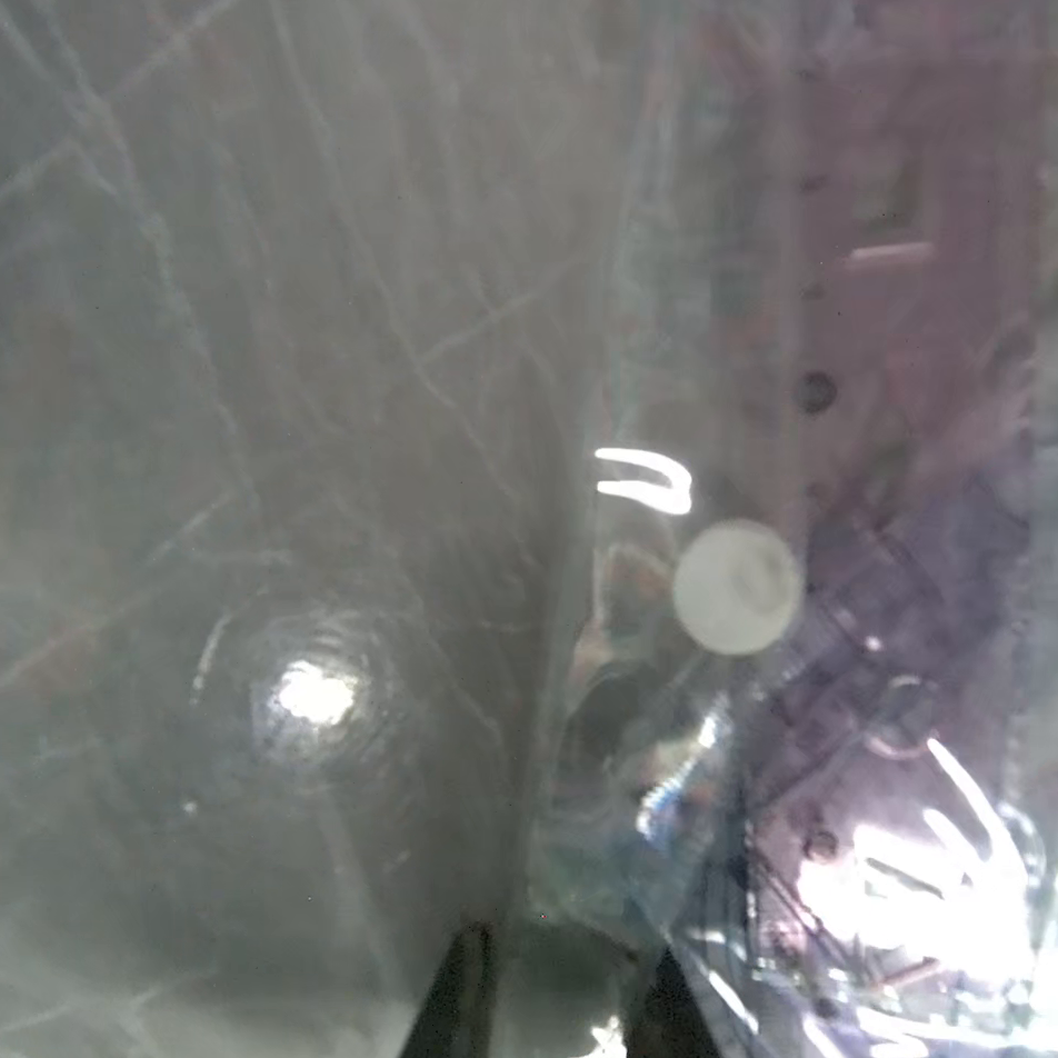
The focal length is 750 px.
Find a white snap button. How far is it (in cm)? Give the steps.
Pixel: (736, 587)
Edge pixels: (686, 633), (787, 543)
Size in the image = sqrt((787 - 686)^2 + (633 - 543)^2) = 135 px
Real size ≈ 1.5 cm
Depth = focal length * real size / size in the image = 750 * 1.5 / 135 = 8.3 cm
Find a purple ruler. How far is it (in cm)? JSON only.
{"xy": [909, 219], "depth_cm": 7.6}
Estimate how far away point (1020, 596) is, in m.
0.08
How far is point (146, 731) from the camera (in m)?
0.09
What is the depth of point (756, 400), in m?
0.08
